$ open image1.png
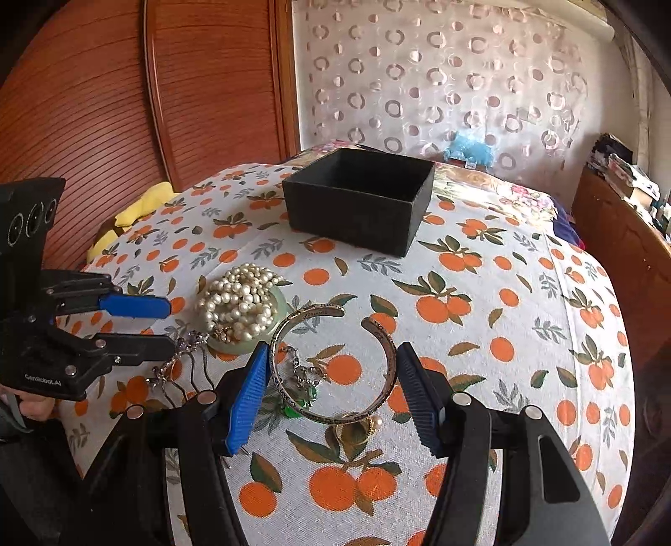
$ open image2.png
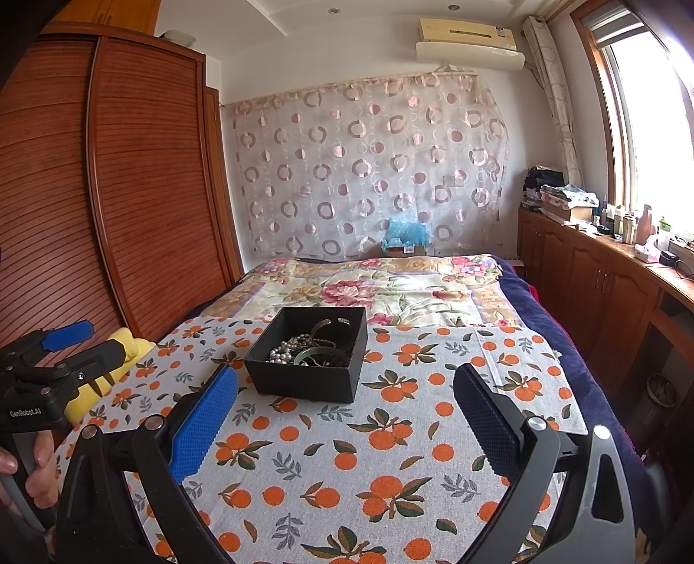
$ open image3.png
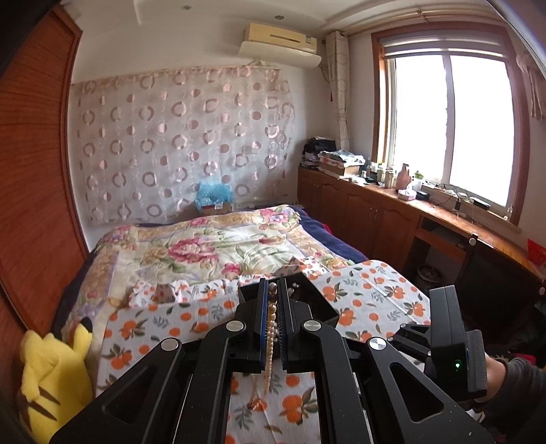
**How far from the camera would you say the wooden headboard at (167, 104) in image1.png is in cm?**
61.0

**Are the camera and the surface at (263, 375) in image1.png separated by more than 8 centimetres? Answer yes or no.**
yes

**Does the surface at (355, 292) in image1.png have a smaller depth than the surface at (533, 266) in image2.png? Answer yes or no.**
yes

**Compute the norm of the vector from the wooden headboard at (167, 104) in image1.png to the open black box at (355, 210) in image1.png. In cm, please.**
92.9

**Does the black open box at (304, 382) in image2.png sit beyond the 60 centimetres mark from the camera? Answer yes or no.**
no

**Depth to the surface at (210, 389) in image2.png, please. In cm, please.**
8.7

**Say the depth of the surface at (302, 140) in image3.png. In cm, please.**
220.0

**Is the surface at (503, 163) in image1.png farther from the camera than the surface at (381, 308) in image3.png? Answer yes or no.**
yes

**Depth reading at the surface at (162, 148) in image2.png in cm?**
84.7

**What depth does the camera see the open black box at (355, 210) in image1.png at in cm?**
21.6

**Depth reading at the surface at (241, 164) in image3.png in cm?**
205.7

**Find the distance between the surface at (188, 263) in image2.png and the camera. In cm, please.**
111.0

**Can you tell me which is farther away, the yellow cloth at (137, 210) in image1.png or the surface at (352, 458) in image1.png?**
yellow cloth at (137, 210) in image1.png

